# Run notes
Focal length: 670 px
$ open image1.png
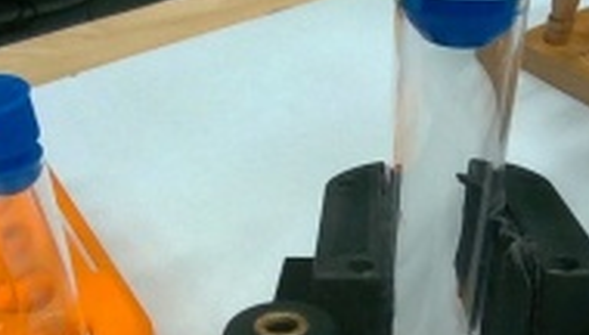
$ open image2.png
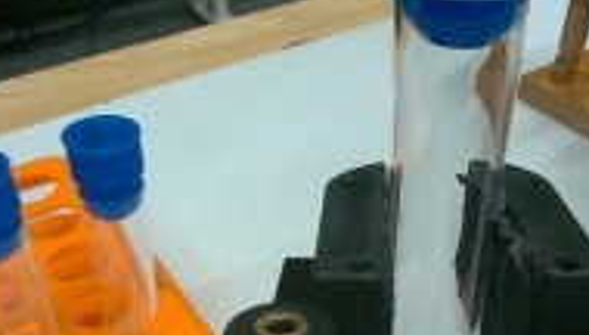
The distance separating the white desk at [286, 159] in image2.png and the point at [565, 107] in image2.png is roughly 15.7 centimetres.
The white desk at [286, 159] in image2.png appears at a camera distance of 34.2 centimetres.
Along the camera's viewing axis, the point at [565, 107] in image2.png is 35.9 centimetres out.
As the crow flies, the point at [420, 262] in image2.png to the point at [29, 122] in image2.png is 37.7 centimetres.
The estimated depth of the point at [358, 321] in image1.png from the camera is 7.7 centimetres.
